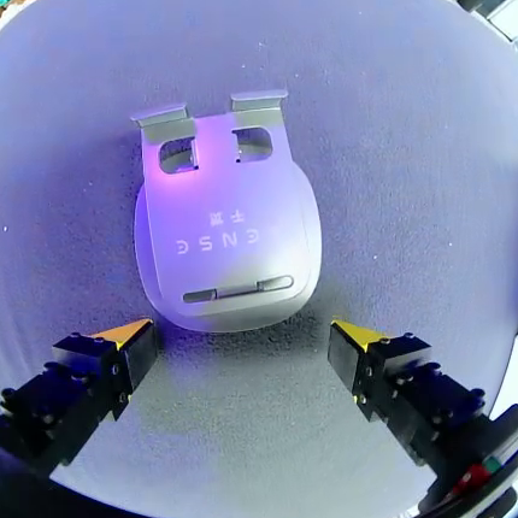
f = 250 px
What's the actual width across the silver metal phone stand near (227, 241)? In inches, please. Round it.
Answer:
3
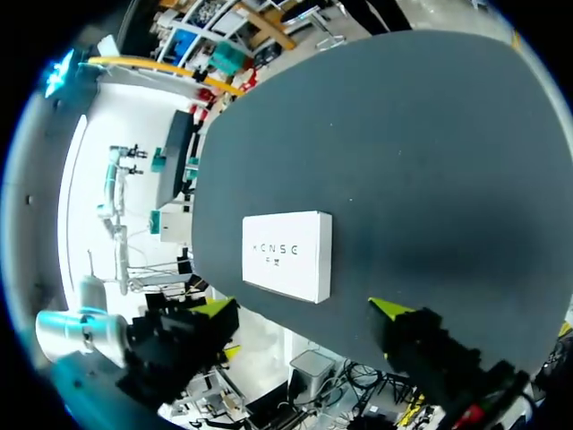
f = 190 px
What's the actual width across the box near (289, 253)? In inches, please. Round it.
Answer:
6
